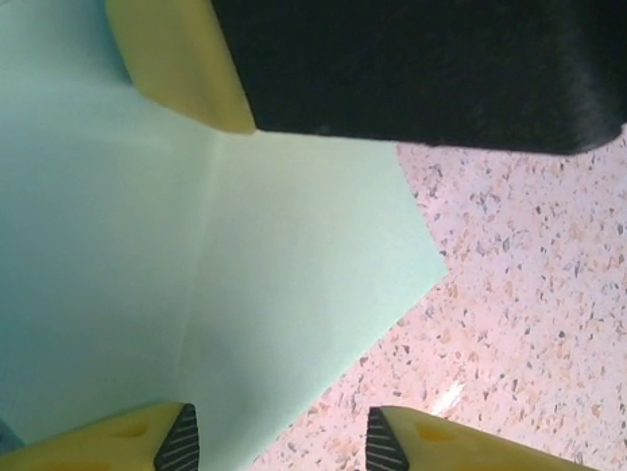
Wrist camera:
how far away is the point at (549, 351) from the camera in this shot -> 16.4 cm, roughly.
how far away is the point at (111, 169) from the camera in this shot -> 8.8 cm, roughly.
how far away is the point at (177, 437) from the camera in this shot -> 7.7 cm, roughly.
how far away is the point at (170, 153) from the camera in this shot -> 9.4 cm, roughly.
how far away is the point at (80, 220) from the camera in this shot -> 8.5 cm, roughly.
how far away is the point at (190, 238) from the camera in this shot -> 9.6 cm, roughly.
